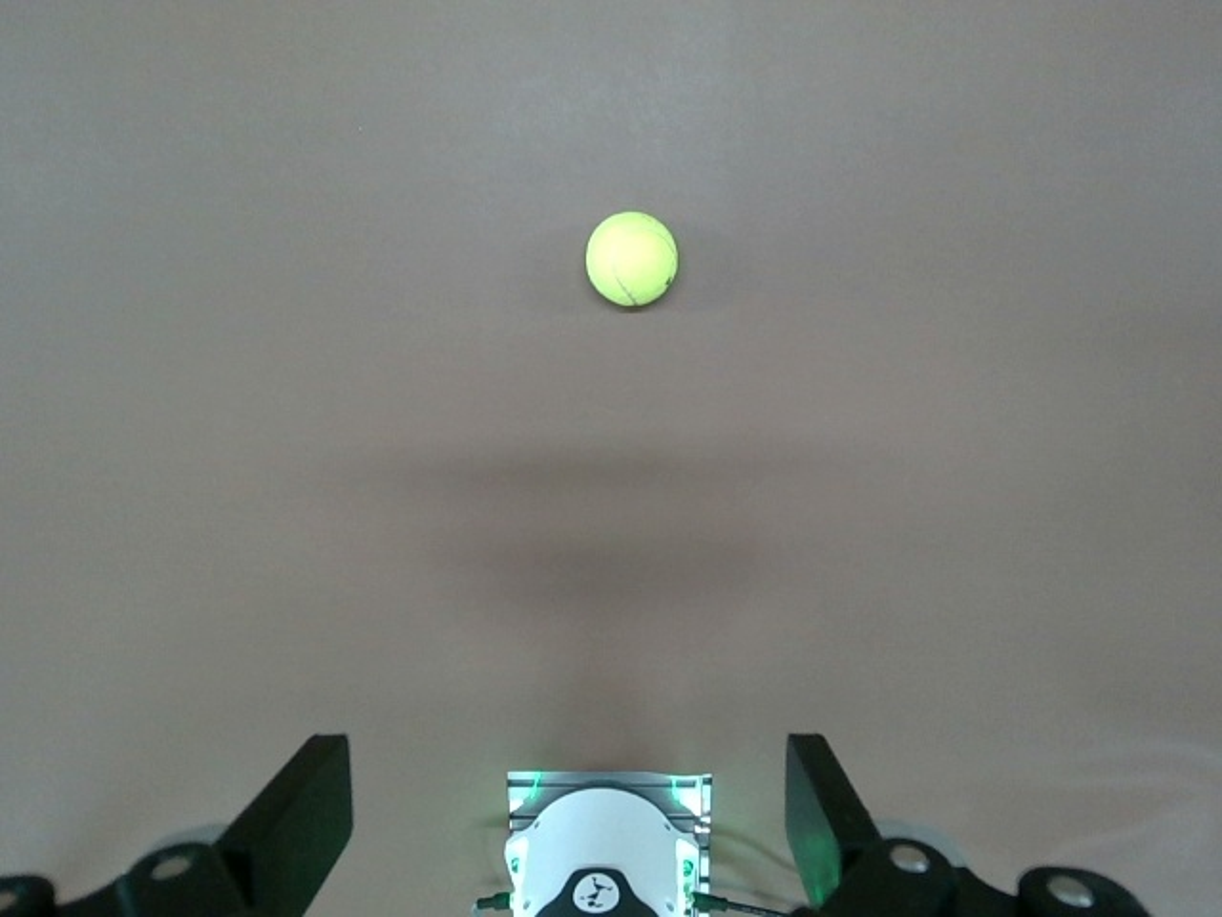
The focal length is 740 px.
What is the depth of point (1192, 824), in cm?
69.9
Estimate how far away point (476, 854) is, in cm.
72.3
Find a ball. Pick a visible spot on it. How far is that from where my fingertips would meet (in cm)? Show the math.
Where the fingertips would meet: at (570, 746), depth ≈ 16.4 cm
Ball: at (631, 253), depth ≈ 51.3 cm
Ahead = object depth - fingertip depth = 51.3 - 16.4 = 34.9 cm
Right of the fingertips ≈ 2.0 cm
Down from the fingertips ≈ -21.0 cm
Straight-line distance = √(ahead² + right² + down²) = √(34.9² + 2.0² + (-21.0)²) = 40.8 cm
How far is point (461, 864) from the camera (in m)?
0.727
